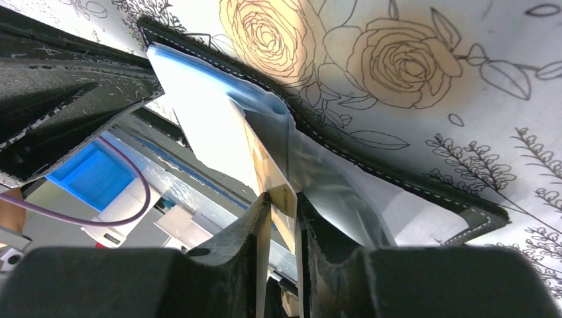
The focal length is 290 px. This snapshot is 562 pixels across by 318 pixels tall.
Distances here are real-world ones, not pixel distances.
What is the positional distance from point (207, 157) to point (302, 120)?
0.277 feet

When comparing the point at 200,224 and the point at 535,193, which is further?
the point at 200,224

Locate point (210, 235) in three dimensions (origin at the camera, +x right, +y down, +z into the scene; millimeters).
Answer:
(-150, 149, 584)

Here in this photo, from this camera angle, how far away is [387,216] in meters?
0.120

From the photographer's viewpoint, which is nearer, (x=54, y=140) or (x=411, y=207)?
(x=411, y=207)

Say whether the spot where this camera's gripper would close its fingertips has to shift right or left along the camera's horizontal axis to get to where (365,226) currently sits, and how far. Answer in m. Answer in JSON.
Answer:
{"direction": "right", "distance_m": 0.035}

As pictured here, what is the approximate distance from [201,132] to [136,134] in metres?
0.201

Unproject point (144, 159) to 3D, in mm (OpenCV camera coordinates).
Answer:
(-204, -4, 418)

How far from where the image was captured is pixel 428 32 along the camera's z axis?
2.44 inches

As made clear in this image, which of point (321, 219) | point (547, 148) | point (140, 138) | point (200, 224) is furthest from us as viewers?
point (200, 224)

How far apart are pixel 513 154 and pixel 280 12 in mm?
72

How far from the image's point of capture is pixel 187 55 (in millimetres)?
115

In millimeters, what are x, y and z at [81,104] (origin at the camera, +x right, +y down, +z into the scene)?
(-91, -26, 128)

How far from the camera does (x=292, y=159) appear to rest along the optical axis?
121 millimetres

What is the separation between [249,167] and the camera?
0.506ft

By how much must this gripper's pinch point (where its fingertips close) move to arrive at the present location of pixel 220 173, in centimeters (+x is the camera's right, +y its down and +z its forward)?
(-5.3, -0.8, 9.6)

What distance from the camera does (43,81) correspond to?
0.360 feet

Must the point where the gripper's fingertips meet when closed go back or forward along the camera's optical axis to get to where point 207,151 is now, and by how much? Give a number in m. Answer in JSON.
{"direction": "forward", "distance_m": 0.021}

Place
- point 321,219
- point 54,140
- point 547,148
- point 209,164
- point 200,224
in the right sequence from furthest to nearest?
point 200,224, point 209,164, point 54,140, point 321,219, point 547,148

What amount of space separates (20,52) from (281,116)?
9.4 centimetres

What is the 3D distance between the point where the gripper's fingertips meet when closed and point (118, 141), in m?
0.369

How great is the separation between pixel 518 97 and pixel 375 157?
0.050 metres

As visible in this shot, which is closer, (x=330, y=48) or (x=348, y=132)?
(x=330, y=48)

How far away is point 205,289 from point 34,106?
119 millimetres

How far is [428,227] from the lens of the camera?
0.110 metres

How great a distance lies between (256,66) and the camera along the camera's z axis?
0.345ft

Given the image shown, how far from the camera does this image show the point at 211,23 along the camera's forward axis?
101 mm
